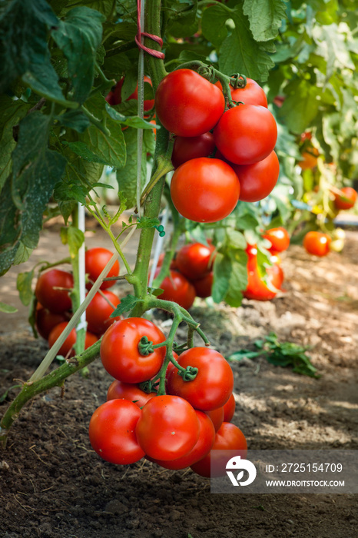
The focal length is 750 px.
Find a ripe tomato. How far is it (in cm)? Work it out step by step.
Pixel: (188, 103)
Opposite edges: (158, 86), (218, 120)
Size in the image = sqrt((218 - 158)^2 + (120 - 86)^2) = 69 px
Physical size ≈ 7.5 cm
Depth = focal length * physical size / size in the image = 750 * 7.5 / 69 = 81.5 cm
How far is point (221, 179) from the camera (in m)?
0.816
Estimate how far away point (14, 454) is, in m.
1.004
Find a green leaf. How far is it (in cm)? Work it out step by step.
Pixel: (80, 48)
Opposite edges: (80, 6), (80, 102)
Size in the image = 102 - 6 = 96 px
Physical size ≈ 9.0 cm
Depth = focal length * physical size / size in the image = 750 * 9.0 / 96 = 70.3 cm
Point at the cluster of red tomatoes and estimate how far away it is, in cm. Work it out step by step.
Pixel: (167, 413)
Opposite edges: (101, 351), (244, 449)
Size in the image = sqrt((244 - 101)^2 + (449 - 351)^2) = 173 px
Physical size ≈ 19.6 cm
Depth = focal length * physical size / size in the image = 750 * 19.6 / 173 = 85.0 cm
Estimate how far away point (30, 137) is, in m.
0.722
